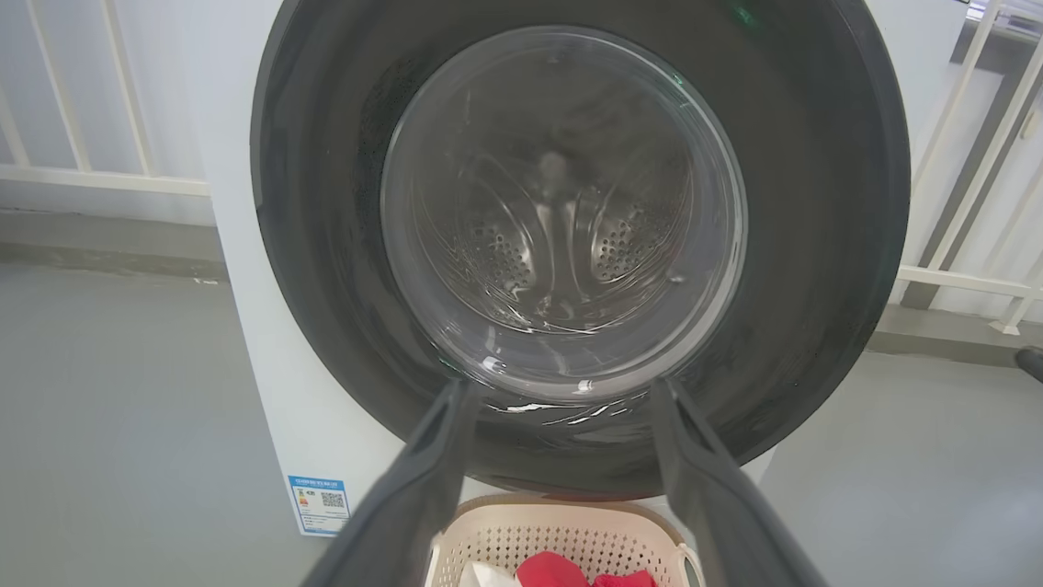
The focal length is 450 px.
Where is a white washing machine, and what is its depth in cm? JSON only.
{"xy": [397, 298], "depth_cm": 42.2}
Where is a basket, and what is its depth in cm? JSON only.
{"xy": [617, 539], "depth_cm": 55.0}
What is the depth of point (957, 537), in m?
0.725
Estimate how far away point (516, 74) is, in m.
0.339
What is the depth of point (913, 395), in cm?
111.3
